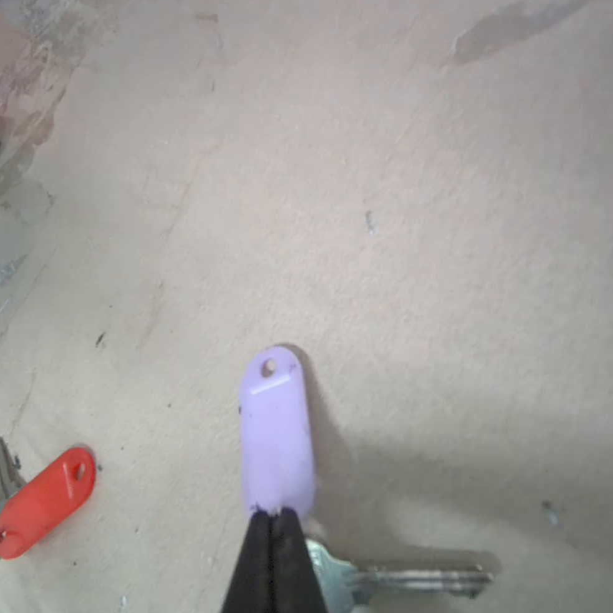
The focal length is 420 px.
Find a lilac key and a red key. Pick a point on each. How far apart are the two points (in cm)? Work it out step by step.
Lilac key: pixel (277, 440), depth ≈ 11.7 cm
Red key: pixel (60, 487), depth ≈ 15.5 cm
Difference in the image plane ≈ 8.4 cm
Depth difference = 15.5 − 11.7 = 3.8 cm
Straight-line distance = √(difference in the image plane² + depth difference²) = √(8.4² + 3.8²) = 9.2 cm
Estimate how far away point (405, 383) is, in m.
0.111
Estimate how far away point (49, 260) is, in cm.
21.4
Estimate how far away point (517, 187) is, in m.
0.110
